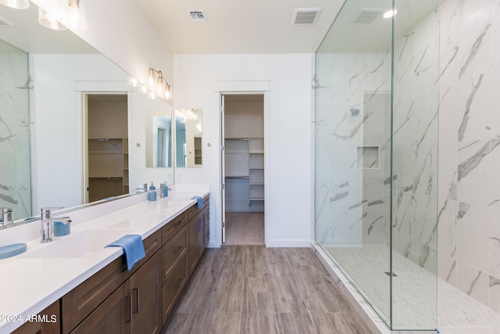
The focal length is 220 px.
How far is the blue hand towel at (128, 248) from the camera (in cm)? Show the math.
Endpoints: (108, 244), (131, 268)
Actual size ≈ 17.3 cm
Apparent size = √((131 - 108)² + (268 - 244)²) = 33 px
Distance = focal length · actual size / apparent size = 220 · 17.3 / 33 = 115.3 cm
